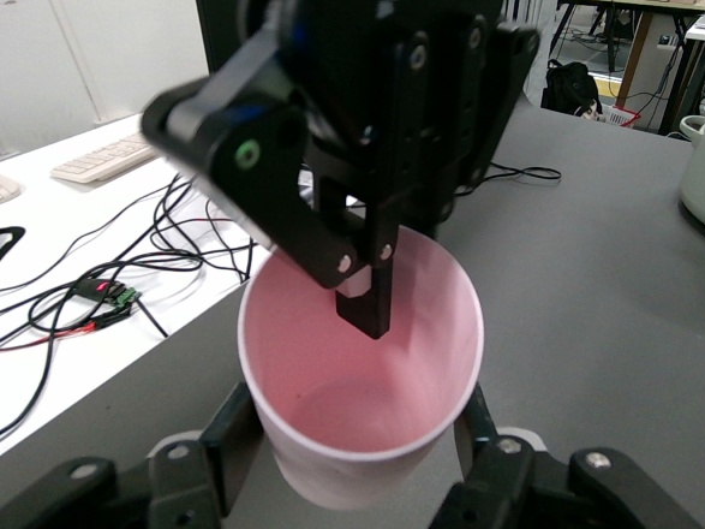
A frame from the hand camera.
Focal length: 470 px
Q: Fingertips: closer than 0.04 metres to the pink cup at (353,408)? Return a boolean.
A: true
